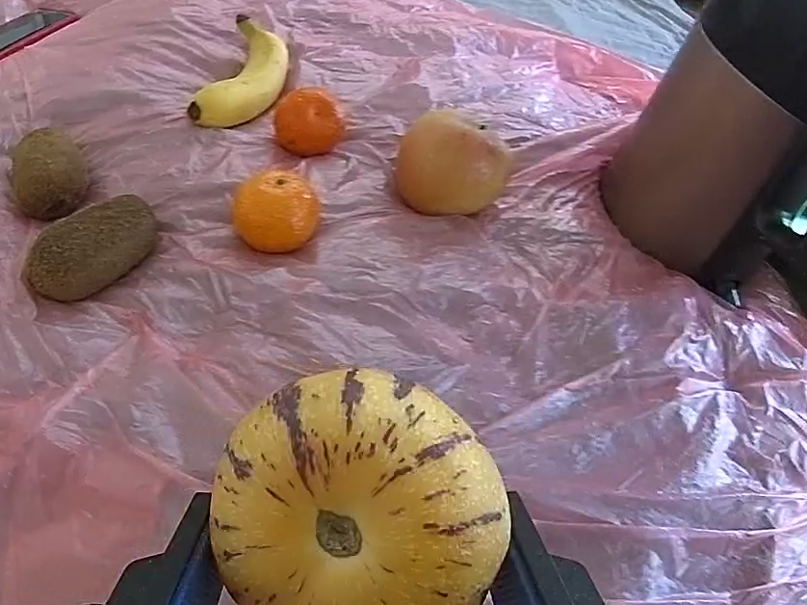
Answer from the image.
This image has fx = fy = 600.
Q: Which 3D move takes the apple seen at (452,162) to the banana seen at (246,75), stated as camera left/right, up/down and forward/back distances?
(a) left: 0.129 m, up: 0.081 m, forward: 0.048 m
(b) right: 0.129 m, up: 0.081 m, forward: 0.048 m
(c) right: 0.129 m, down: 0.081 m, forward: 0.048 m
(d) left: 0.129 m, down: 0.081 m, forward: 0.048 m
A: a
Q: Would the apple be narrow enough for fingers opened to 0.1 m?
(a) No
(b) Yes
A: b
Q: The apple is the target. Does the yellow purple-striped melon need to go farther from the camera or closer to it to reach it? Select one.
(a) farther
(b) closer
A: a
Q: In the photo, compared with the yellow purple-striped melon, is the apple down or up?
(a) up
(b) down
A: a
